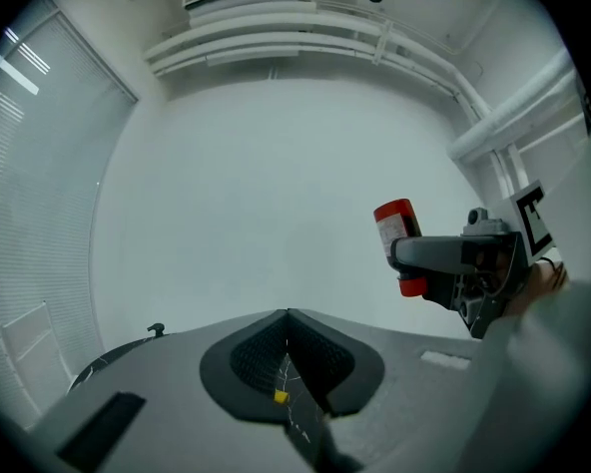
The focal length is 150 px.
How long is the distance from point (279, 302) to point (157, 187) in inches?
41.80

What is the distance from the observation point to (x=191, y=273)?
69.2 centimetres

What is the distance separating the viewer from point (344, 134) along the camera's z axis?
83.0 cm

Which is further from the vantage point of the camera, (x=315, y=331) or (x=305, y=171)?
(x=305, y=171)

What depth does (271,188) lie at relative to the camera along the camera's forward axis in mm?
764

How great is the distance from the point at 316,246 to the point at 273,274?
253mm

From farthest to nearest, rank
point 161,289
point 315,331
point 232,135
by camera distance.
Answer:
point 232,135
point 161,289
point 315,331

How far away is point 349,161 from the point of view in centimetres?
80.0

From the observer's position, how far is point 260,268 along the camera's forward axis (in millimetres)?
712

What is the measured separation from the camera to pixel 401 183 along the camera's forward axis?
793 mm

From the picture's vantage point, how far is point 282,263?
718mm

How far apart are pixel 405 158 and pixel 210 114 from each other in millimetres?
1451

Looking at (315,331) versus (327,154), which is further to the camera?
(327,154)

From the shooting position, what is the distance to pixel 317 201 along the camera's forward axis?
0.76m

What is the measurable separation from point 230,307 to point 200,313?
0.607 feet

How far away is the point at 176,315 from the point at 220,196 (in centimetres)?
73.3

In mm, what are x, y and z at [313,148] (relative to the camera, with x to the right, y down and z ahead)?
(112, -520, 807)

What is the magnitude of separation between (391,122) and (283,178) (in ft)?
3.20

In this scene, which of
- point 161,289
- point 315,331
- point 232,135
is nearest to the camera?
point 315,331

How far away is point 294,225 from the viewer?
74.3 centimetres

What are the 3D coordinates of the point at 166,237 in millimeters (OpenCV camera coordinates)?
(-749, 13, 707)

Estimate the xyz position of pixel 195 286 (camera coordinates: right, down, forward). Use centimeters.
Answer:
(-52.8, 27.2, 68.6)

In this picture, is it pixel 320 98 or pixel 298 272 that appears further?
pixel 320 98
